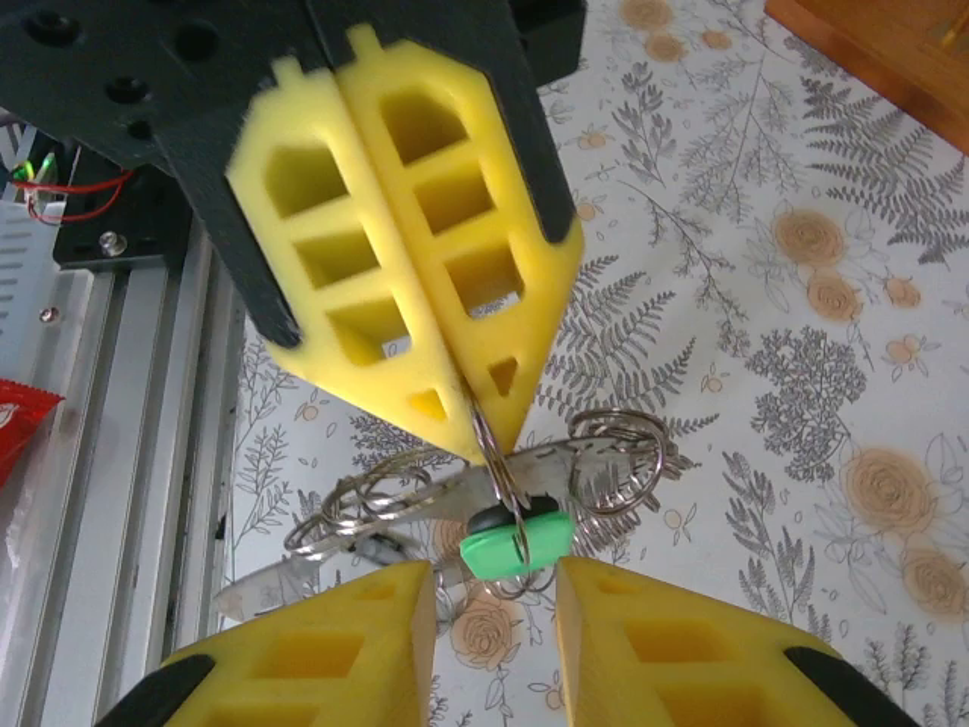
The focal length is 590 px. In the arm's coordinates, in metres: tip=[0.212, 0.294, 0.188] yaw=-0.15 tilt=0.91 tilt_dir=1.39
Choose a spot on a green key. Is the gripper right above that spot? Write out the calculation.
Green key: pixel (489, 552)
Where the gripper would land: (483, 635)
Error right in the image ≈ -0.001 m
Error up in the image ≈ 0.006 m
Image right, in the arm's axes = (cos(yaw), sin(yaw)) = (cos(-0.15), sin(-0.15)) = (0.989, -0.149)
Image up, in the arm's axes = (-sin(yaw), cos(yaw)) = (0.149, 0.989)
Move = error right × image right + error up × image up = -0.001 × (0.989, -0.149) + 0.006 × (0.149, 0.989) = (0.000, 0.006) m
Target = tip + move = (0.212, 0.294) + (0.000, 0.006) = (0.212, 0.300) m
Distance to move = √(0.000² + 0.006²) = 0.006 m
Lined up (within 0.02 m)? 0.006 < 0.02, so yes
